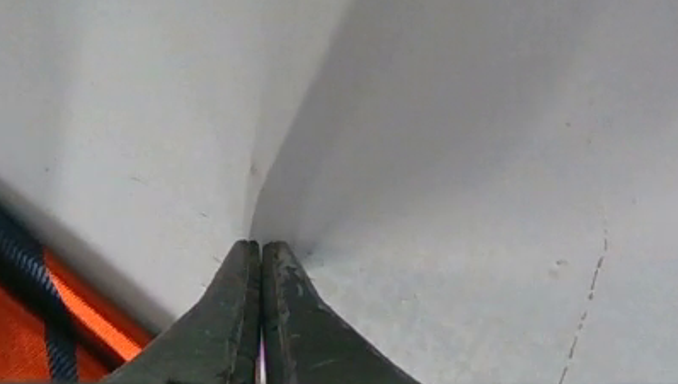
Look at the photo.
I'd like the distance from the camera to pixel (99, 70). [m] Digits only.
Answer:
0.142
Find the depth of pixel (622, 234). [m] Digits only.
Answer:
0.132
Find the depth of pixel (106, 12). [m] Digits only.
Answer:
0.136
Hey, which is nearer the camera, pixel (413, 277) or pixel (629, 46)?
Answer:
pixel (629, 46)
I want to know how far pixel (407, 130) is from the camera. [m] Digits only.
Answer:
0.133
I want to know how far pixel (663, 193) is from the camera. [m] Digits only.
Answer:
0.127
